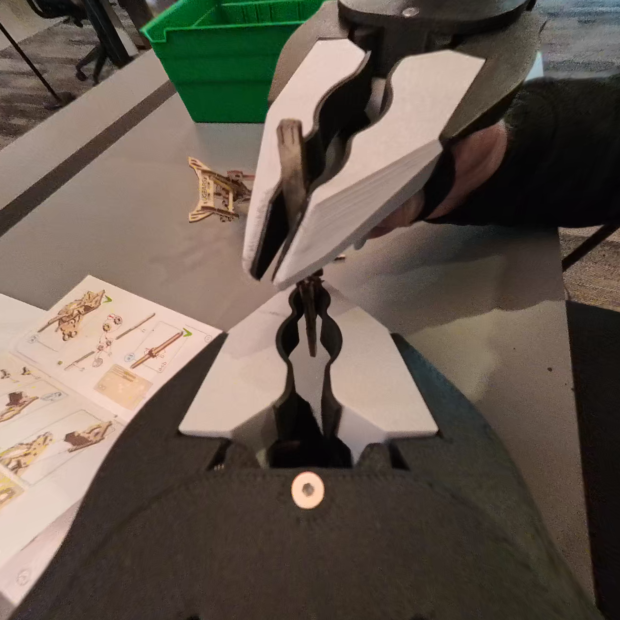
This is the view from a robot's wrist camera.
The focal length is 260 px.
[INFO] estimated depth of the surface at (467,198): 0.179 meters
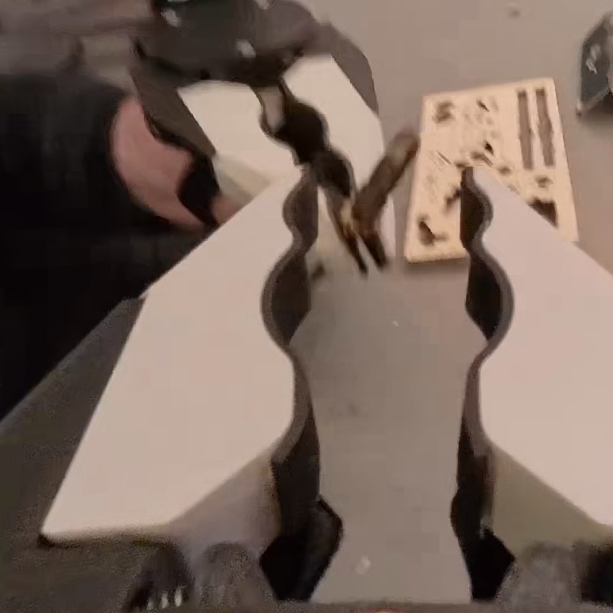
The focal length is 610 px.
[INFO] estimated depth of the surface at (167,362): 0.086 meters
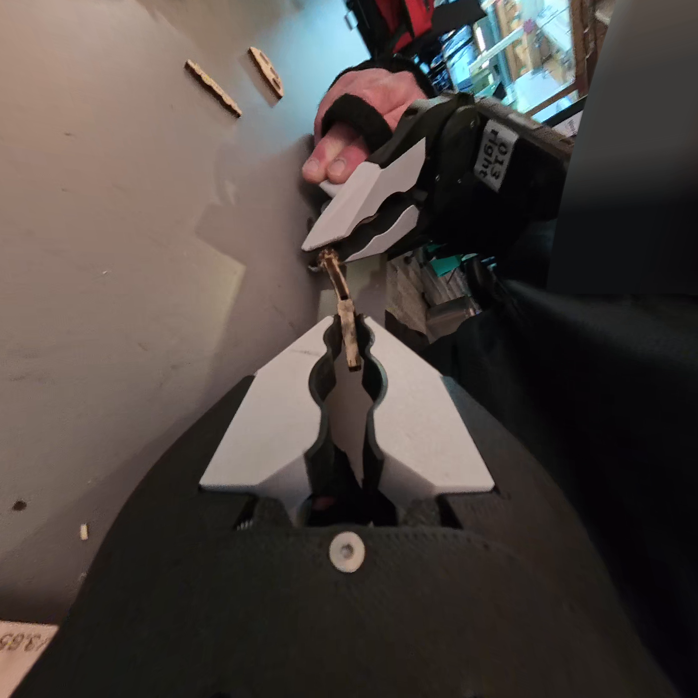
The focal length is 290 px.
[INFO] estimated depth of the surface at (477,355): 0.261 meters
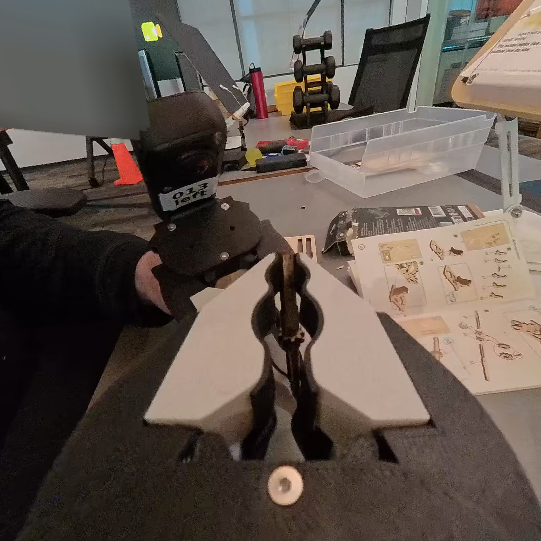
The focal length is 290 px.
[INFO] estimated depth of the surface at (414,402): 0.064 meters
